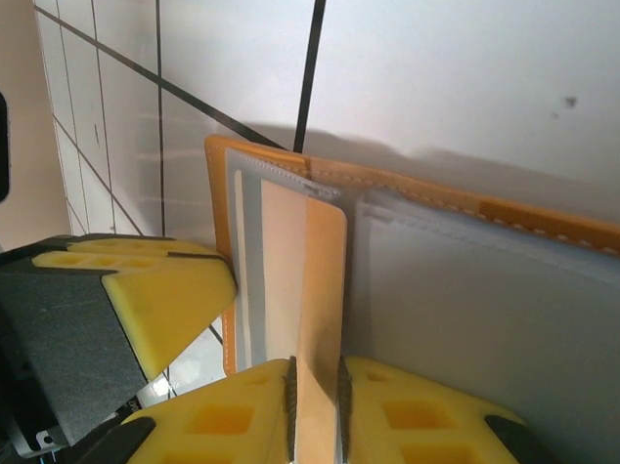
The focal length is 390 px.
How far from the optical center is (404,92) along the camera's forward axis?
77mm

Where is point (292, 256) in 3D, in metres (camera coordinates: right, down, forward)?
(-0.005, 0.007, 0.112)

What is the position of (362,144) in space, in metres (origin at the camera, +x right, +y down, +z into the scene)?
(0.012, -0.020, 0.088)

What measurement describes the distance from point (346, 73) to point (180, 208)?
119 millimetres

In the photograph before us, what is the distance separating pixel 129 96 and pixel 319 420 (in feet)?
0.615

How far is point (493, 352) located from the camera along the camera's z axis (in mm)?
70

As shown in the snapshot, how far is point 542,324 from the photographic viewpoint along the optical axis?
6.3 centimetres

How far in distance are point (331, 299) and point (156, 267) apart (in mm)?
62

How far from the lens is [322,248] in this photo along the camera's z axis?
3.70 inches

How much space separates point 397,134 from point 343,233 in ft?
0.082

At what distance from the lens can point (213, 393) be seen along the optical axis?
0.234 feet

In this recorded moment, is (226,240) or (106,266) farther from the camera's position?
(226,240)

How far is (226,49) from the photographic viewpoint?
0.123 metres

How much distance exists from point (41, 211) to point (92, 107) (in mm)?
296

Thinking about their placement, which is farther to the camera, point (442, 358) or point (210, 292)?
point (210, 292)

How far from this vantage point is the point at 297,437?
11.0 cm

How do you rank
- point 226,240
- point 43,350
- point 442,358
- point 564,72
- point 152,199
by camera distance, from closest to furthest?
point 564,72
point 442,358
point 43,350
point 226,240
point 152,199

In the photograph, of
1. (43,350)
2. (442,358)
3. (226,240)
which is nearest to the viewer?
(442,358)

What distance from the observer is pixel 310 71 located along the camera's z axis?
0.096 metres

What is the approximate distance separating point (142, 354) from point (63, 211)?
1.583ft

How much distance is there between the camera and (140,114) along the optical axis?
199 mm

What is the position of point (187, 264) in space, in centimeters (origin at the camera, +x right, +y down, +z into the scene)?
(-4.1, 1.1, 13.0)

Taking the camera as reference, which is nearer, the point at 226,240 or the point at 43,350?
the point at 43,350
